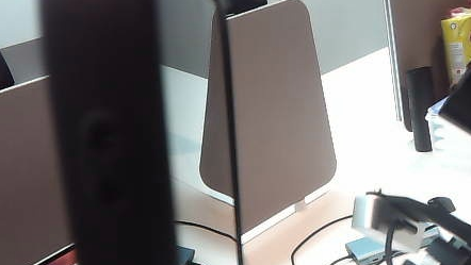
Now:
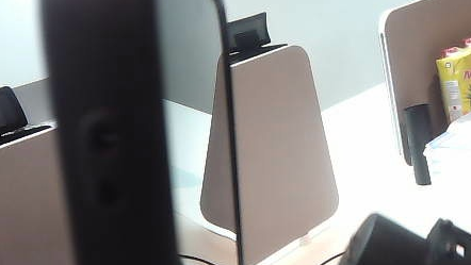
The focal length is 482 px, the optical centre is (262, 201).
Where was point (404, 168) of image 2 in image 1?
[404, 134]
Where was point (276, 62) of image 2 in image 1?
[275, 15]
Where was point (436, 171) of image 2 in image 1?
[438, 137]
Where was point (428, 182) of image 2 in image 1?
[429, 149]
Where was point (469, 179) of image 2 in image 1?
out of view
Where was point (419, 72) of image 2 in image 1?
[423, 33]
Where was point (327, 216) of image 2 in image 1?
[324, 182]
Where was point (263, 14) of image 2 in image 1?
out of view
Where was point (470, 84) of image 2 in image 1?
out of view
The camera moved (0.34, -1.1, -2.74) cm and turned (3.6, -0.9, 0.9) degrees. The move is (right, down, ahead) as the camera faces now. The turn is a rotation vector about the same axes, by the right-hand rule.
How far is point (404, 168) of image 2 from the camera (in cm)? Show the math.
Same point in image 1: (404, 134)
Lens distortion: small
With the camera's turn undone = (404, 134) rotated by (-3.6, 0.9, -0.9) degrees = (410, 162)
Shift in x = 410 - 404 = 6 px, too small to triangulate
Depth by eye ≈ 111.2 cm
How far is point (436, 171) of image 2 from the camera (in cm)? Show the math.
Same point in image 1: (438, 137)
Lens distortion: small
With the camera's turn undone = (438, 137) rotated by (-3.6, 0.9, -0.9) degrees = (445, 165)
Shift in x = 445 - 436 = 9 px, too small to triangulate
Depth by eye ≈ 87.5 cm
